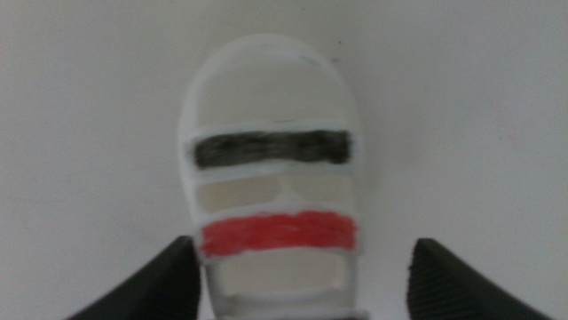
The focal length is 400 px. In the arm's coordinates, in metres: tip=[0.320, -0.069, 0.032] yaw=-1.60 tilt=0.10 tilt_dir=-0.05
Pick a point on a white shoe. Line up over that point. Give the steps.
White shoe: at (272, 192)
Going straight down, the gripper lands at: (306, 266)
Offset right in the picture ≈ -0.010 m
Offset up in the picture ≈ 0.026 m
Picture right, in the arm's axes = (cos(yaw), sin(yaw)) = (cos(-1.60), sin(-1.60)) = (-0.029, -1.000)
Picture up, in the arm's axes = (-sin(yaw), cos(yaw)) = (1.000, -0.029)
Move = offset right × picture right + offset up × picture up = -0.010 × (-0.029, -1.000) + 0.026 × (1.000, -0.029) = (0.026, 0.009) m
Target = tip + move = (0.320, -0.069) + (0.026, 0.009) = (0.346, -0.060) m
Distance to move = √(0.026² + 0.009²) = 0.028 m
Already lined up (within 0.02 m)? 0.028 ≥ 0.02, so no
